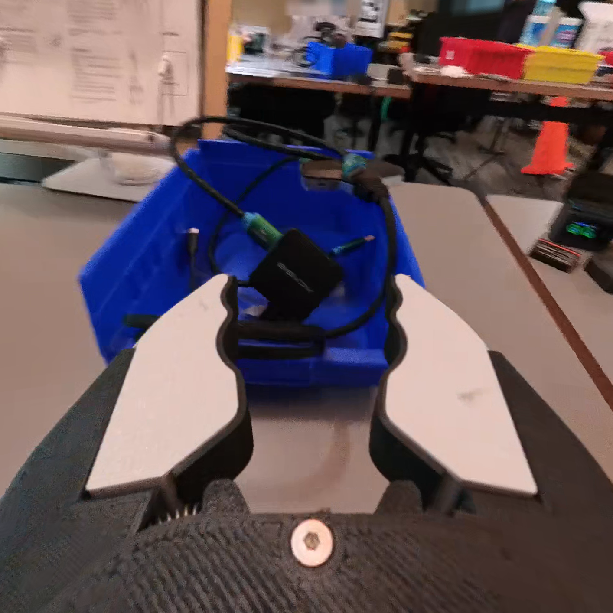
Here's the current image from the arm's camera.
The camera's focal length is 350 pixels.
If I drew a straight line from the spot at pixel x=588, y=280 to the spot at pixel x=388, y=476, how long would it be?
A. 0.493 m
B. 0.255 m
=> A
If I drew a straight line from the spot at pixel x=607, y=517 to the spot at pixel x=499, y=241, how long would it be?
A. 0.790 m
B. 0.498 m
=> B
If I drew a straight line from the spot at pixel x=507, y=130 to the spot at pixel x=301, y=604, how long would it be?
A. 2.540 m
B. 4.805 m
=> B
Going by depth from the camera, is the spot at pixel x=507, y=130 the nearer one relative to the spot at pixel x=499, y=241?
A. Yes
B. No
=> B
